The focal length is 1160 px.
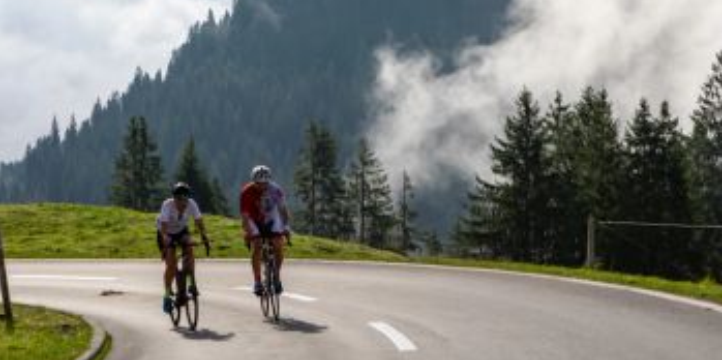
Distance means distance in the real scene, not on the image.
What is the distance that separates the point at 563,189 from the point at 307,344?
65.6m

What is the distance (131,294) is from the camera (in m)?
25.5

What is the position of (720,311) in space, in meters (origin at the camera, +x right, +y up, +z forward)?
(5.34, -1.95, 17.39)

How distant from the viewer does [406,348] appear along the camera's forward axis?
14.7 m

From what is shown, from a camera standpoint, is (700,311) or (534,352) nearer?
(534,352)

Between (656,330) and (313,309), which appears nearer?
(656,330)

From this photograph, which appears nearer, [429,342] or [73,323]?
[429,342]

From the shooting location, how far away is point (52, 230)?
151ft

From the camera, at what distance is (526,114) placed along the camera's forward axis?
261 ft

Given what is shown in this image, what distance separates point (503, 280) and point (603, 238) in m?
47.6

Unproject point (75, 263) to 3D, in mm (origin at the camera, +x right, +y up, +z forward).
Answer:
(-8572, -2511, 35050)

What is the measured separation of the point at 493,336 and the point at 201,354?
384cm

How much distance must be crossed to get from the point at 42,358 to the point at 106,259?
74.2ft

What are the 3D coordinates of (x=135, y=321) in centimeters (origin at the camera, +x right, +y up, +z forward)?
(-387, -243, 2006)

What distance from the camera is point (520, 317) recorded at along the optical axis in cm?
1756

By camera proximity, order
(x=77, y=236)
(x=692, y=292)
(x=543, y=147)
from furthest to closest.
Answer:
(x=543, y=147)
(x=77, y=236)
(x=692, y=292)

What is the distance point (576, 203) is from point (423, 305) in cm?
6050

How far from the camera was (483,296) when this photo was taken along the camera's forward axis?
21050mm

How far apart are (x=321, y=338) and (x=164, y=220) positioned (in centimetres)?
383

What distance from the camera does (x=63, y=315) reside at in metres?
19.9

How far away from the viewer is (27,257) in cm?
3827

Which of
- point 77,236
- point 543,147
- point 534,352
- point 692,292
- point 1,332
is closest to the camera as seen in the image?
point 534,352

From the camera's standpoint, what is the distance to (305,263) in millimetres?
32120
